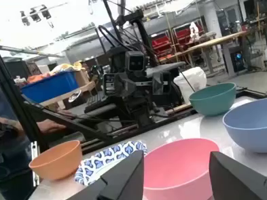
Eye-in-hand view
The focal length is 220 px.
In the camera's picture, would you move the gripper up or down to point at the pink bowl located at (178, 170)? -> down
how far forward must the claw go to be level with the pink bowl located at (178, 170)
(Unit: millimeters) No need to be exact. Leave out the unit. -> 258
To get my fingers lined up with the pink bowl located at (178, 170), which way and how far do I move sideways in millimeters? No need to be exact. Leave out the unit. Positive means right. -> 36
